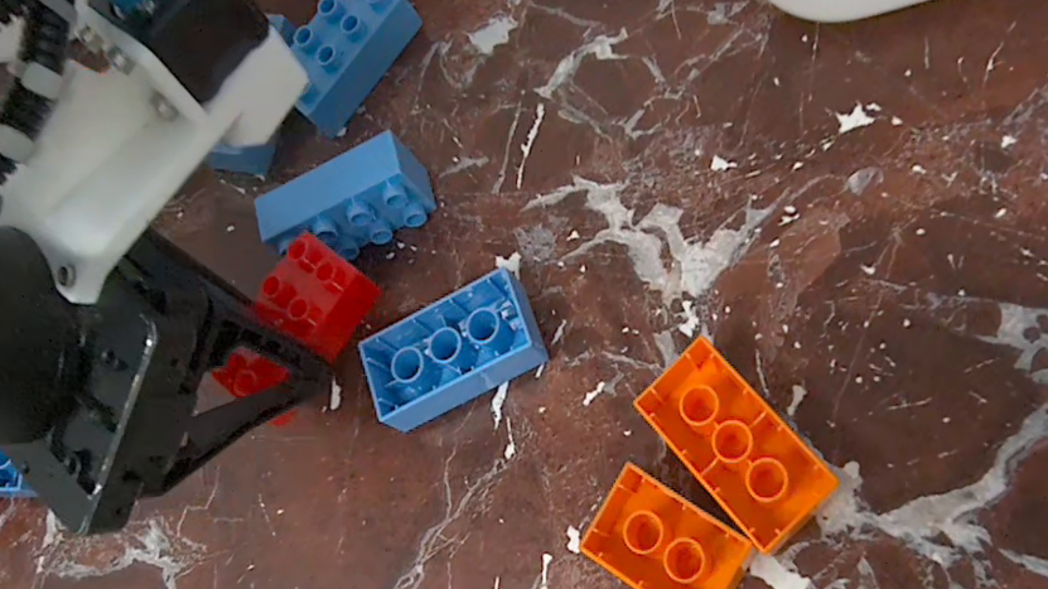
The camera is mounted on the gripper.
To touch the orange brick at (714,419) and then the blue brick at (454,351), should the gripper travel to the left or right? left
Imagine arms parked at each side of the frame. Which arm, right or left, would need to stretch less to reach the orange brick at (714,419)? right
